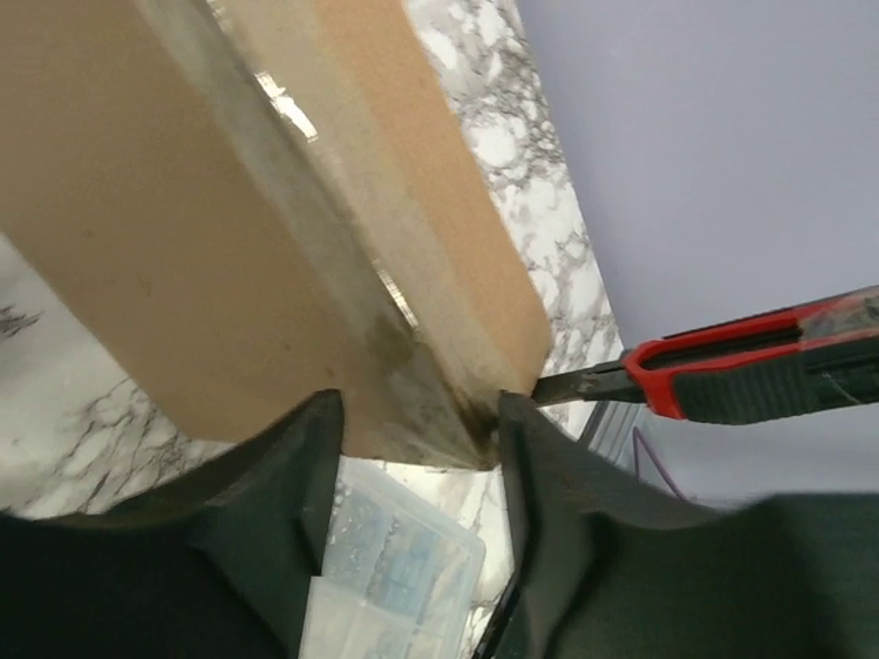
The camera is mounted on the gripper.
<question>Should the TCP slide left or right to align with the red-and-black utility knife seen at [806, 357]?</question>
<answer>right</answer>
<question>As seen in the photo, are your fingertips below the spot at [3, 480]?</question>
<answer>no</answer>
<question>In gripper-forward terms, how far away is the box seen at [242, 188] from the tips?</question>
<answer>about 2.3 centimetres</answer>
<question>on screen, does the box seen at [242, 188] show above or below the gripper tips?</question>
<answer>above</answer>
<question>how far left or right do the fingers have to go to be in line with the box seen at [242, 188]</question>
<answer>left 3.9 centimetres</answer>
